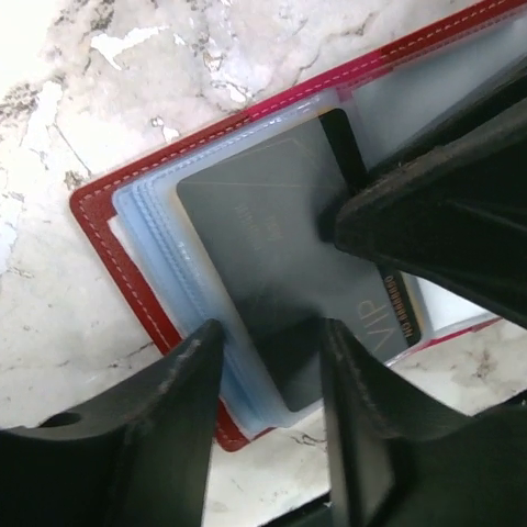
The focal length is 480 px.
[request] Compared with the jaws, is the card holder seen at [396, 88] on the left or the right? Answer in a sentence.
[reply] With respect to the fingers, the card holder seen at [396, 88] is located on the right.
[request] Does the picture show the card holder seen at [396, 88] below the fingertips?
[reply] No.
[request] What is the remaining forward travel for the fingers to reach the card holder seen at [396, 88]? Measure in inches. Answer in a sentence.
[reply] The remaining forward travel before the fingers are even with the card holder seen at [396, 88] is 2.3 in.
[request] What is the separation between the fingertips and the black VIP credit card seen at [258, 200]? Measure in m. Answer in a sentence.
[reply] Measured from the fingertips, the black VIP credit card seen at [258, 200] is 0.040 m away.
